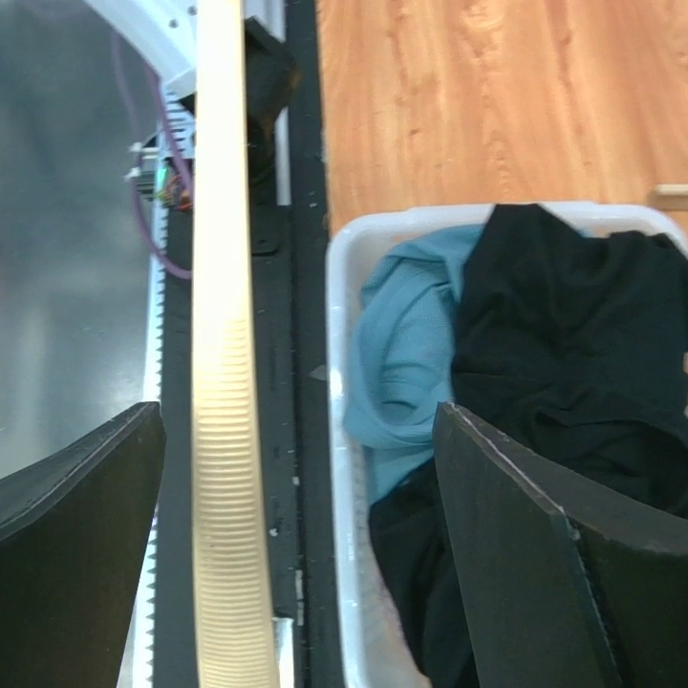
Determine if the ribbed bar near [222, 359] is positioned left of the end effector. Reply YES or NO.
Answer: YES.
